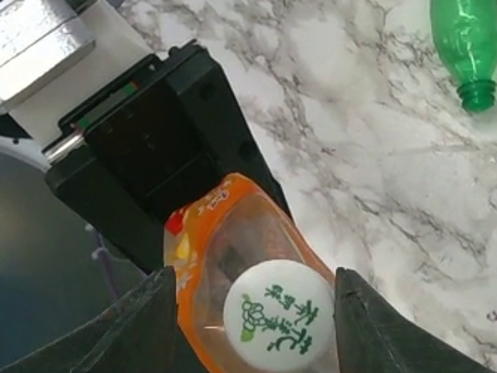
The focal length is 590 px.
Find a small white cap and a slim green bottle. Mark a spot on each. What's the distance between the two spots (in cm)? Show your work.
Small white cap: pixel (279, 305), depth: about 14.6 cm
Slim green bottle: pixel (469, 29), depth: about 48.2 cm
Gap in the image plane: about 23.4 cm
Depth gap = 48.2 - 14.6 = 33.6 cm
Total distance = sqrt(gap in the image plane^2 + depth gap^2) = sqrt(23.4^2 + 33.6^2) = 40.9 cm
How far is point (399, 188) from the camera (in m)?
0.531
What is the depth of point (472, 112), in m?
0.517
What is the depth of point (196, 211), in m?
0.223
